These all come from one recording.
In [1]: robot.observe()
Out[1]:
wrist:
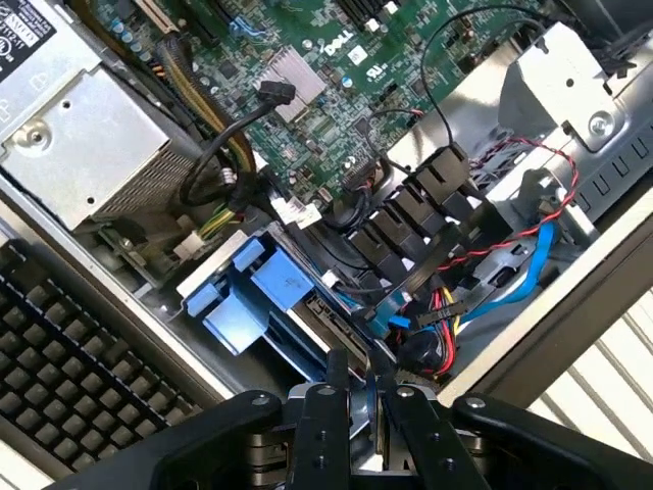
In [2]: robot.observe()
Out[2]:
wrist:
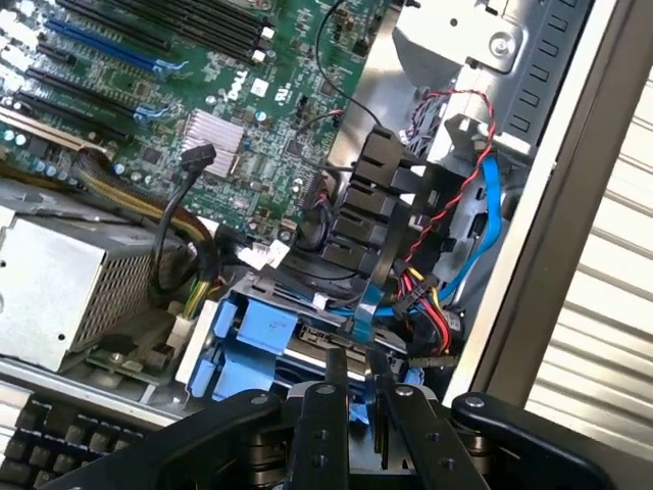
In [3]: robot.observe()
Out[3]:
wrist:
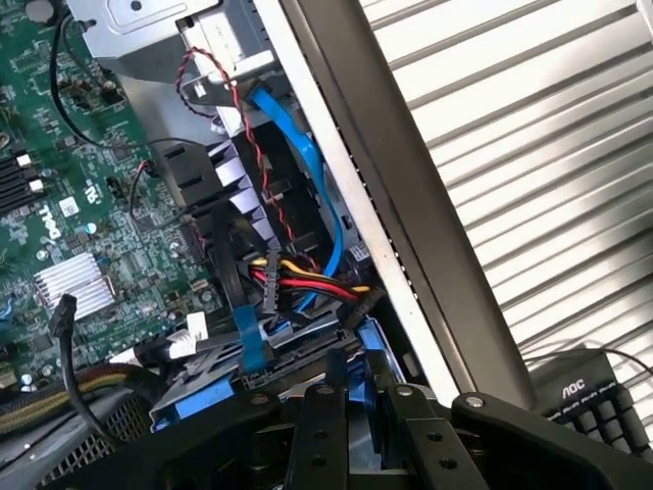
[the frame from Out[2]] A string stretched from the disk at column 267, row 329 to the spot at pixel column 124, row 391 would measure 7.9 centimeters.
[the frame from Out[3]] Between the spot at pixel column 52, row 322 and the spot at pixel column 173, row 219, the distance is 10.3 centimeters.
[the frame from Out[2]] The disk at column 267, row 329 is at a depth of 20.8 centimeters.
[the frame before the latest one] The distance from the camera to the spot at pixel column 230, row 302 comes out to 20.8 centimeters.
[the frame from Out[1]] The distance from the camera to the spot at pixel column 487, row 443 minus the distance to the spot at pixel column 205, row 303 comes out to -9.9 centimeters.
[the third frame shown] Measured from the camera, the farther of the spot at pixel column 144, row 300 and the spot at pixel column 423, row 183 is the spot at pixel column 144, row 300.
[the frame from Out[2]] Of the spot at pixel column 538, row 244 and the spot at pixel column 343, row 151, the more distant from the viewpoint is the spot at pixel column 343, row 151.
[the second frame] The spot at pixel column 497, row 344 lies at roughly 20.7 centimeters from the camera.
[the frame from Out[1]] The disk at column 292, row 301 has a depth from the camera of 20.7 centimeters.
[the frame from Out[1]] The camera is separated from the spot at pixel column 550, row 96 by 27.0 centimeters.
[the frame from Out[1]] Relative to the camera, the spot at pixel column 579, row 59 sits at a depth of 27.0 centimeters.
